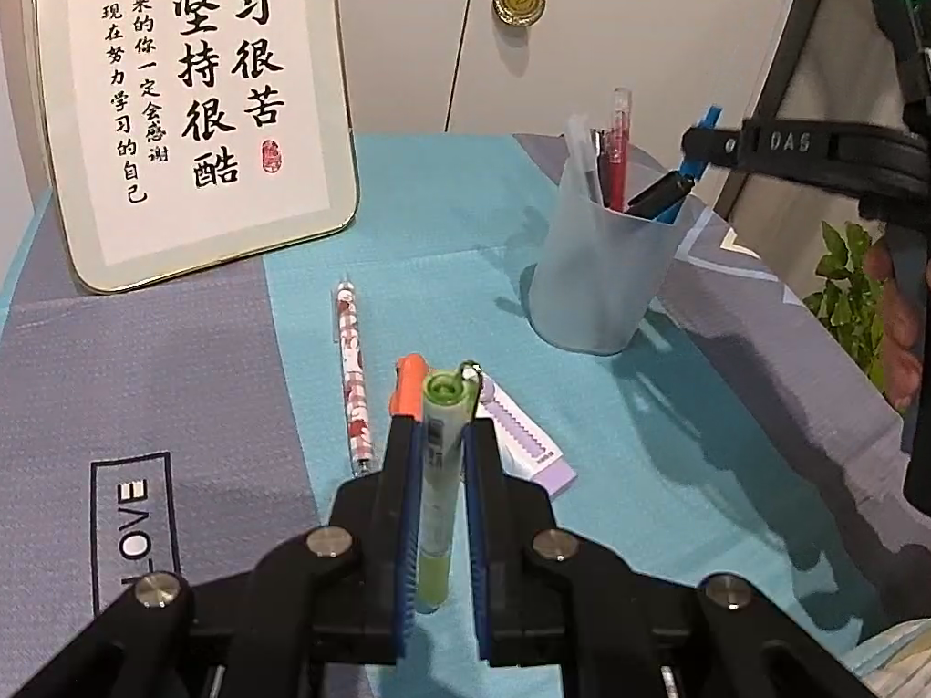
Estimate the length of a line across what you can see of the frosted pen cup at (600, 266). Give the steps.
Actual size ≈ 6.9 cm
Opposite edges: (543, 249), (659, 285)
Size in pixels = sqrt((659 - 543)^2 + (285 - 249)^2) = 121 px
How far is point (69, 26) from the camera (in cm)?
23.4
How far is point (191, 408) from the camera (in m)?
0.244
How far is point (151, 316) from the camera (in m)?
0.281
